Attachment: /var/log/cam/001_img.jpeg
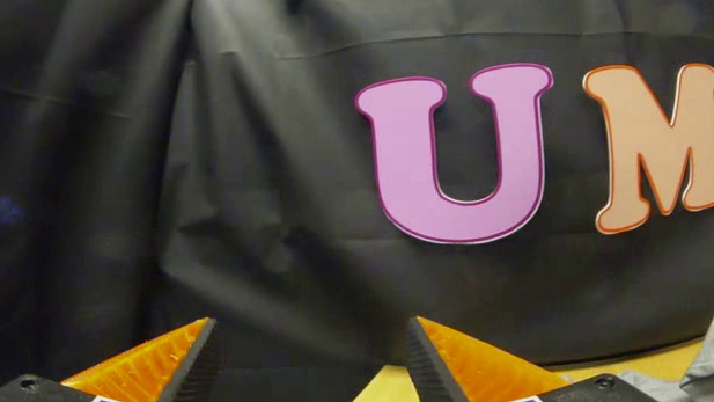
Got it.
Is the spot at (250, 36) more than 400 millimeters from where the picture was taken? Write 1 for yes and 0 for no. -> 1
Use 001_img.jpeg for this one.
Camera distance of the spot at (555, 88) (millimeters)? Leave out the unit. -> 549
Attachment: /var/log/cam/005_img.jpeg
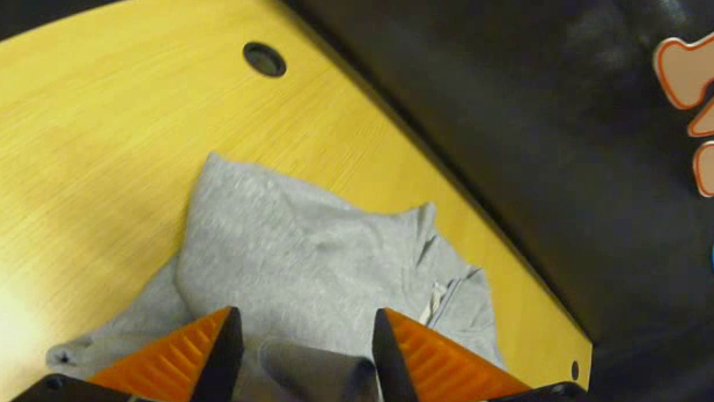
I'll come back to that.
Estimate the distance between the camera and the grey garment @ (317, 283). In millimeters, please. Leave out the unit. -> 247
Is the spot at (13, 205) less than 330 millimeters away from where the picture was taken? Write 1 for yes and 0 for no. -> 1
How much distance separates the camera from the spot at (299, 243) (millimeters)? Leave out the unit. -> 251
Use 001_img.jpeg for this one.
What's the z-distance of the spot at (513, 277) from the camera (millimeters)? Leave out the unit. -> 605
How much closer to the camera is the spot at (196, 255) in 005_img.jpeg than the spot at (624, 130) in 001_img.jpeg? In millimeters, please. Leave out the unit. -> 301
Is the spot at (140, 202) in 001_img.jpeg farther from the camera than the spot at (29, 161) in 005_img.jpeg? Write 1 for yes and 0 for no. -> 1
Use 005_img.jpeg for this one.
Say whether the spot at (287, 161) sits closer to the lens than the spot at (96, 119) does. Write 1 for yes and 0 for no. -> 0
